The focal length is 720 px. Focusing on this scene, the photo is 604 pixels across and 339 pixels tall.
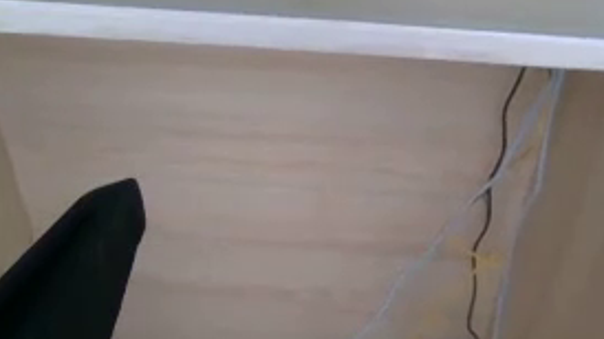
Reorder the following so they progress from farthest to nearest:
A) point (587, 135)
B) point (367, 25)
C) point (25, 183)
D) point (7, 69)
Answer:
point (25, 183), point (7, 69), point (587, 135), point (367, 25)

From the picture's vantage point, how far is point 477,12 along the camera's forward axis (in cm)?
37.7

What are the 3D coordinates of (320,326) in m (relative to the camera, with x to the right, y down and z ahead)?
(0.034, 0.270, 1.215)

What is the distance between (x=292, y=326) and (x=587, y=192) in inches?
23.60

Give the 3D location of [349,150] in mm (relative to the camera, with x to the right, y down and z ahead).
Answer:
(67, -23, 979)

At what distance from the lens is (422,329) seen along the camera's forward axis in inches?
46.72

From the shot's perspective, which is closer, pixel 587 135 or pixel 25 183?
pixel 587 135

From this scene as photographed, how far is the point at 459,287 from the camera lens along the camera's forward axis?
3.657 ft

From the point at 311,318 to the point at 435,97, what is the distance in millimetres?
467

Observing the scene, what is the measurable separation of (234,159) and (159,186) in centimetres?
12.0

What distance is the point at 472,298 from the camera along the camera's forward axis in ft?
3.685

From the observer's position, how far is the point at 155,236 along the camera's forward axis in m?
1.100

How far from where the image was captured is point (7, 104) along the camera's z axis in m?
0.959

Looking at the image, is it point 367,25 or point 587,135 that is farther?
point 587,135

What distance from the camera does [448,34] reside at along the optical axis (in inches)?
14.18

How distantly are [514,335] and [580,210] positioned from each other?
0.949 ft

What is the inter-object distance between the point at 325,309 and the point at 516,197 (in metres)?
0.381

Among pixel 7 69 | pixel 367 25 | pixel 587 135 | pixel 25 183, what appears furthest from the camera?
pixel 25 183

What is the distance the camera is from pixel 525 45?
36.1 cm

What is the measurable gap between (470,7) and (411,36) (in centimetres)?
4.4

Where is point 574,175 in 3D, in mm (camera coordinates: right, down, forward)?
(322, 7, 825)

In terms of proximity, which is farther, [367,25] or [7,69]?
[7,69]

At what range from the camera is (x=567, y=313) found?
816 millimetres
